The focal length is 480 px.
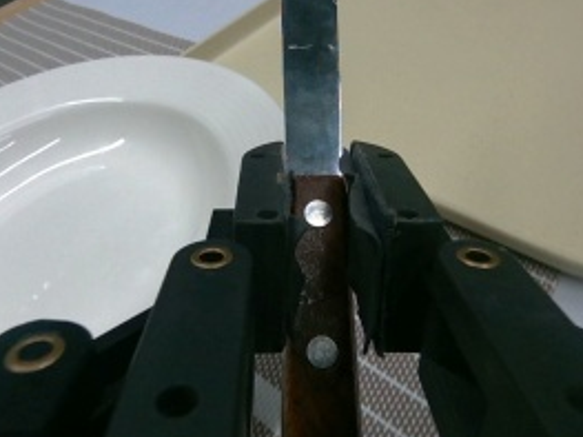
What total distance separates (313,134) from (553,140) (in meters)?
0.16

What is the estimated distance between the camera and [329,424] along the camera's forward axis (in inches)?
3.36

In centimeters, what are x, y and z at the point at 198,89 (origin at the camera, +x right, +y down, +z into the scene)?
(-4.5, -6.2, 22.8)

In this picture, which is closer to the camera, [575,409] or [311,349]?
[575,409]

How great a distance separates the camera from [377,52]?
28.0 centimetres

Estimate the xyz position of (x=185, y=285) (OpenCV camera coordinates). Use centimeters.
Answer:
(-1.5, 1.0, 7.0)

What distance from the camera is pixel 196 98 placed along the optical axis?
22.5 centimetres

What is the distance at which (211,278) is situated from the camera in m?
0.07

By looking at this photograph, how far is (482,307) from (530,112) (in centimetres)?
19.7

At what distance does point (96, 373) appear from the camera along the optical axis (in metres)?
0.06

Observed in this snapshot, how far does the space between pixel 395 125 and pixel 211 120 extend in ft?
0.29

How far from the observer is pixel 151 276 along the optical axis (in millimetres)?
191

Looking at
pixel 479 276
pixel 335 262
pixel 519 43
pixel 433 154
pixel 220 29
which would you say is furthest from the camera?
pixel 220 29

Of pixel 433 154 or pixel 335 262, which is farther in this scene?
pixel 433 154

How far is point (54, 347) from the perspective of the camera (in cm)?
6.2

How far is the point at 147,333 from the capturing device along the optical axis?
60 millimetres

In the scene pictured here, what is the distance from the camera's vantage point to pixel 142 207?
0.708ft

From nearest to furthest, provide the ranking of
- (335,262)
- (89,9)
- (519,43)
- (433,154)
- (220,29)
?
(335,262)
(433,154)
(519,43)
(220,29)
(89,9)

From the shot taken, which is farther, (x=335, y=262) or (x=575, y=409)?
(x=335, y=262)

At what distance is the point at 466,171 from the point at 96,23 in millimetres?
309

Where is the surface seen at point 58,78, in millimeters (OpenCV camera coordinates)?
(-123, -74, 247)

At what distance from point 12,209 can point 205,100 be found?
0.344ft

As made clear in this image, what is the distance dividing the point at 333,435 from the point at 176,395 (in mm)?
41
